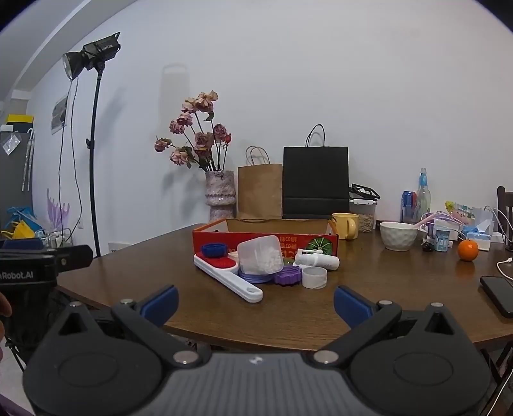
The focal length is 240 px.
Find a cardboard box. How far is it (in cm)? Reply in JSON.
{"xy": [230, 234], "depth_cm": 52.2}
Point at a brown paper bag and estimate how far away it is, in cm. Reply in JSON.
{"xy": [259, 185], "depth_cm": 97.1}
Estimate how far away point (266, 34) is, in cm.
87.3
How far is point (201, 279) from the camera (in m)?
0.442
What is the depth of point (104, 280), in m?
0.417
